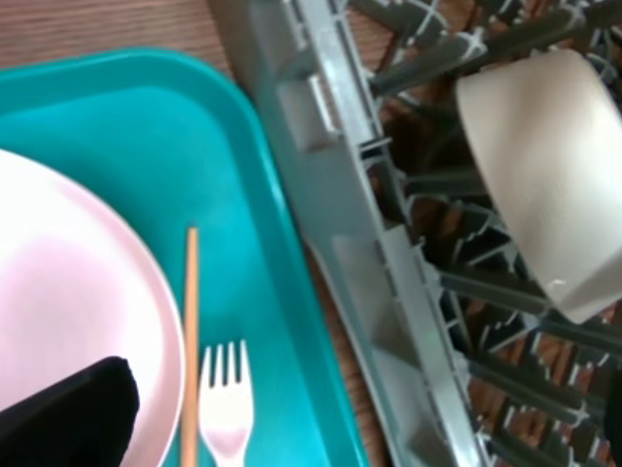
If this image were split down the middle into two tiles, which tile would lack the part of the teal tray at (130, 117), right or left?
Right
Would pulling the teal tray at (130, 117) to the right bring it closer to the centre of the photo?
Yes
